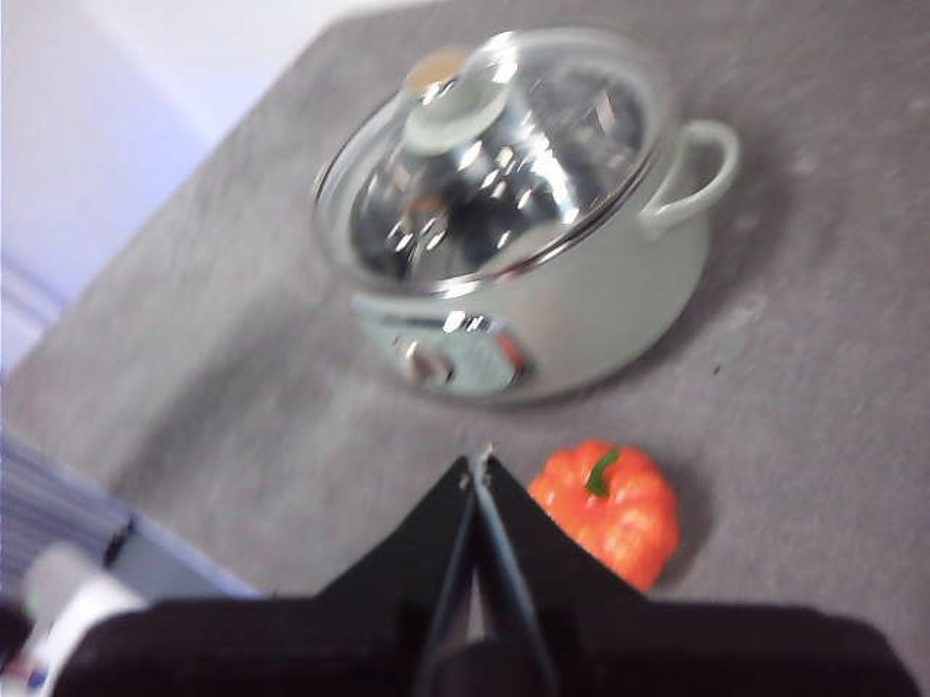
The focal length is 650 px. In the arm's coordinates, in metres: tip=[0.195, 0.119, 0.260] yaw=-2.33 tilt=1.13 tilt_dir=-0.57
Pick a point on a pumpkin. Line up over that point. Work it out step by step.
Pumpkin: pixel (612, 506)
Going straight down, the gripper lands: below the picture
Gap right in the picture ~ 0.000 m
Gap up in the picture ~ 0.091 m
Picture right, in the arm's axes = (cos(yaw), sin(yaw)) = (cos(-2.33), sin(-2.33)) = (-0.688, -0.725)
Picture up, in the arm's axes = (-sin(yaw), cos(yaw)) = (0.725, -0.688)
Move = gap right * picture right + gap up * picture up = 0.000 * (-0.688, -0.725) + 0.091 * (0.725, -0.688) = (0.066, -0.063) m
Target = tip + move = (0.195, 0.119) + (0.066, -0.063) = (0.261, 0.056) m
Length of the move = sqrt(0.066**2 + (-0.063)**2) = 0.091 m
Lined up already (within 0.02 m)? 0.091 >= 0.02, so no
